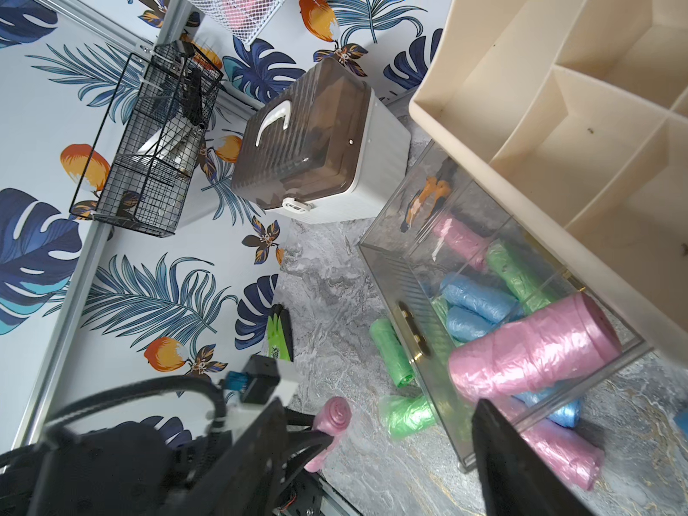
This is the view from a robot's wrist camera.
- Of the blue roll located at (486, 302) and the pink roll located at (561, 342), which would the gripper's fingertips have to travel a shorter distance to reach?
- The pink roll.
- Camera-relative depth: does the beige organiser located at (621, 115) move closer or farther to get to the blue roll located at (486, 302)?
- Farther.
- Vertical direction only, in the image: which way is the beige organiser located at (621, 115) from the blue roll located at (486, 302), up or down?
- Up.
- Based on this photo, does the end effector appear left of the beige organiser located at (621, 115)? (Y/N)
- Y.
